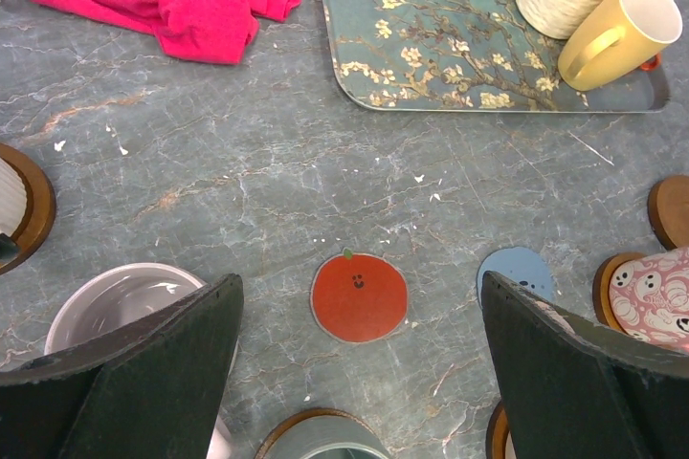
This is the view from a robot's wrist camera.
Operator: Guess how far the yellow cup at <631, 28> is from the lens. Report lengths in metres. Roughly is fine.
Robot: Its depth is about 0.40 metres.
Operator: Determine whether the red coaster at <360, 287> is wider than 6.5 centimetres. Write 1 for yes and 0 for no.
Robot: 1
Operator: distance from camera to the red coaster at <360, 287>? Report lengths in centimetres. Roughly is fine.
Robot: The camera is 37 centimetres from the red coaster at <360, 287>.
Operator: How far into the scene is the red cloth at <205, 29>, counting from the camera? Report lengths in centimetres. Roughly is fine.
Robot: The red cloth at <205, 29> sits about 36 centimetres away.
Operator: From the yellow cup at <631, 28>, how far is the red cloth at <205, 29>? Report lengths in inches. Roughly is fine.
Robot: roughly 16 inches
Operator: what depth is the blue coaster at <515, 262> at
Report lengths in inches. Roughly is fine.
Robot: 16 inches.
